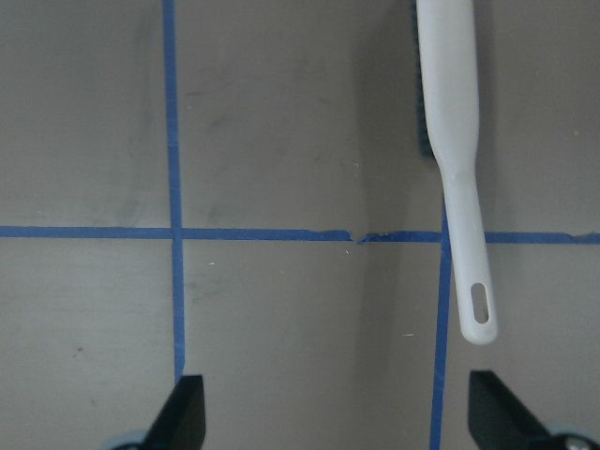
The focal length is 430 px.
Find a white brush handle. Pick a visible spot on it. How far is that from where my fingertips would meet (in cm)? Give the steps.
Where the fingertips would meet: pixel (334, 385), depth ≈ 16.0 cm
White brush handle: pixel (467, 239), depth ≈ 30.9 cm
Forward = object depth - fingertip depth = 30.9 - 16.0 = 14.9 cm
Right of the fingertips ≈ 10.5 cm
Down from the fingertips ≈ -4.8 cm
Distance = √(forward² + right² + down²) = √(14.9² + 10.5² + (-4.8)²) = 18.8 cm
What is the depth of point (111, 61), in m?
0.37
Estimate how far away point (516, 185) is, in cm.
37.7
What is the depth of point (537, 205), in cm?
37.9
